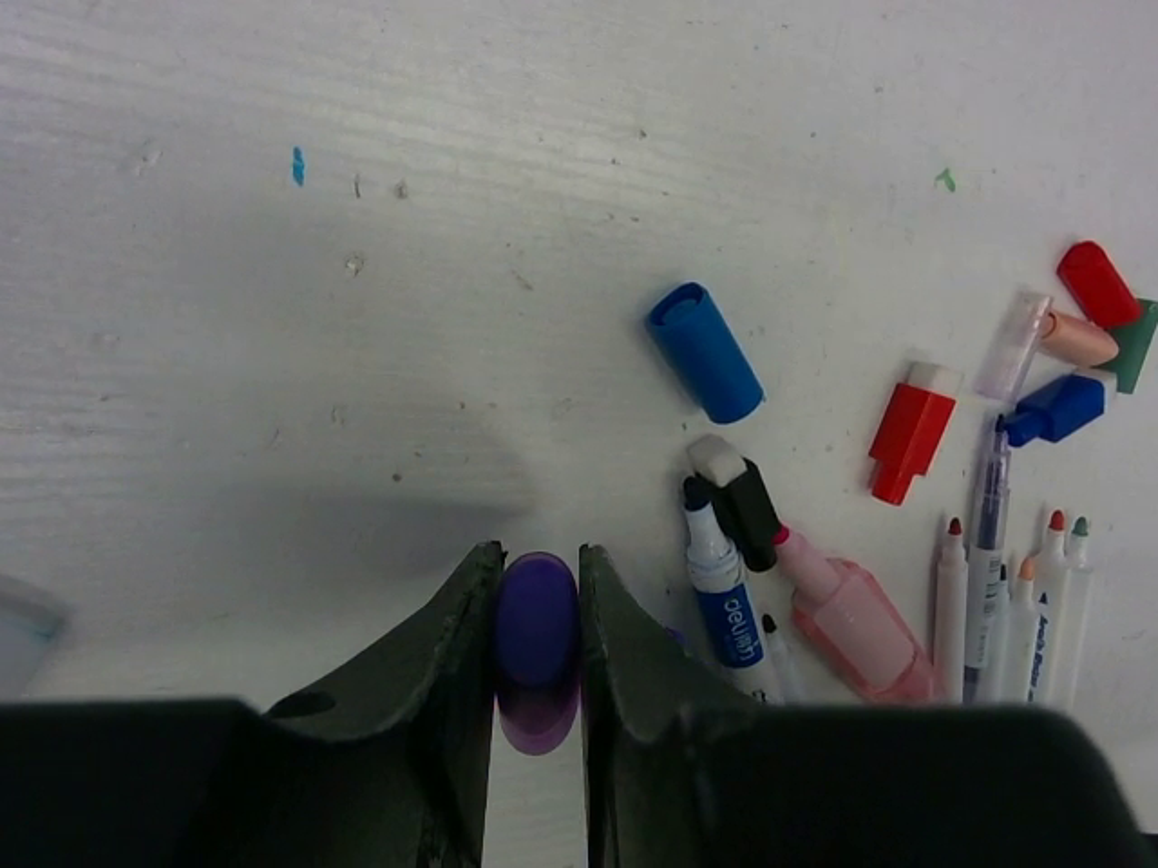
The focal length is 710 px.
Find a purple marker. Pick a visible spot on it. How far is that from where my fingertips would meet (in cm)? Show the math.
Where the fingertips would meet: pixel (551, 556), depth ≈ 14.8 cm
Purple marker: pixel (536, 610), depth ≈ 12.6 cm
Ahead = object depth - fingertip depth = 12.6 - 14.8 = -2.2 cm
Right of the fingertips ≈ -0.1 cm
Down from the fingertips ≈ 0.6 cm
Total distance = √(ahead² + right² + down²) = √((-2.2)² + (-0.1)² + 0.6²) = 2.3 cm
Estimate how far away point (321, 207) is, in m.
0.130
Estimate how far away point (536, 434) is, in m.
0.161
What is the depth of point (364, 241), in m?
0.135
